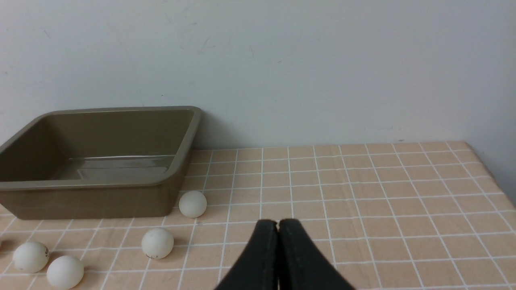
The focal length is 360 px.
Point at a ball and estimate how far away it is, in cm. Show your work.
Pixel: (192, 200)
Edge pixels: (183, 214), (202, 194)
Apparent size = sqrt((202 - 183)^2 + (214 - 194)^2) = 28 px
True size: about 4.0 cm
Distance = focal length * true size / apparent size = 360 * 4.0 / 28 = 51.4 cm
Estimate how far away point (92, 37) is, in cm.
60.3
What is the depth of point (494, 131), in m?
0.655
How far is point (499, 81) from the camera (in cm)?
60.6
